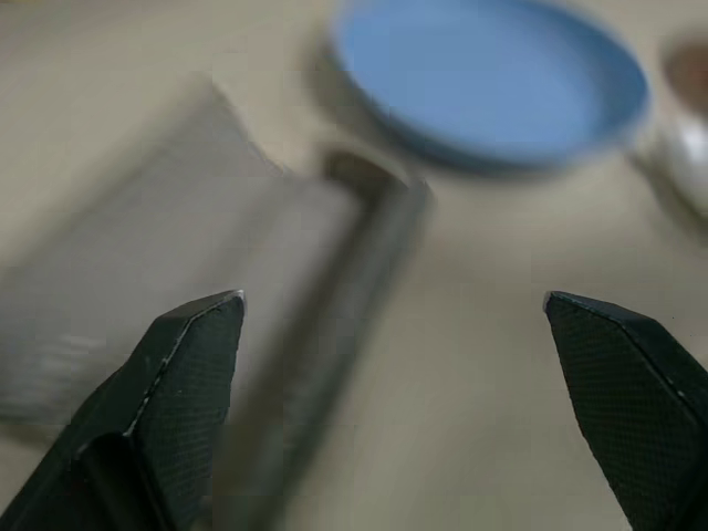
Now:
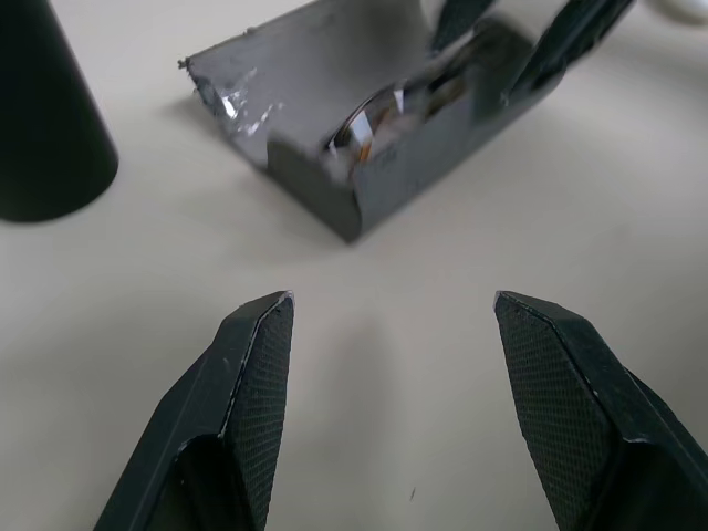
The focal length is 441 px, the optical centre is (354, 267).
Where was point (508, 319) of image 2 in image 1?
on the gripper
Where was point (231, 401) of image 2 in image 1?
on the gripper
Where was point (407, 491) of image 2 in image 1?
out of view
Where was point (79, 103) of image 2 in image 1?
out of view
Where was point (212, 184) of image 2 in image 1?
out of view
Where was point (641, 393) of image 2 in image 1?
on the gripper
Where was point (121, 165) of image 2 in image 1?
out of view
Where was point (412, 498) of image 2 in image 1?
out of view
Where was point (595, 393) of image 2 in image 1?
on the gripper
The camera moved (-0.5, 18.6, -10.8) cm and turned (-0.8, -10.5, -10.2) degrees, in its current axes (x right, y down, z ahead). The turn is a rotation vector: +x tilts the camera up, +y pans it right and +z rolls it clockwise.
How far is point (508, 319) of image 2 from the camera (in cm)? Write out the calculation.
Same point in image 1: it moves with the camera, so can't triangulate
Estimated depth ≈ 9.9 cm
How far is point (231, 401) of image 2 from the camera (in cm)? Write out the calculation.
Same point in image 1: it moves with the camera, so can't triangulate
Estimated depth ≈ 6.3 cm
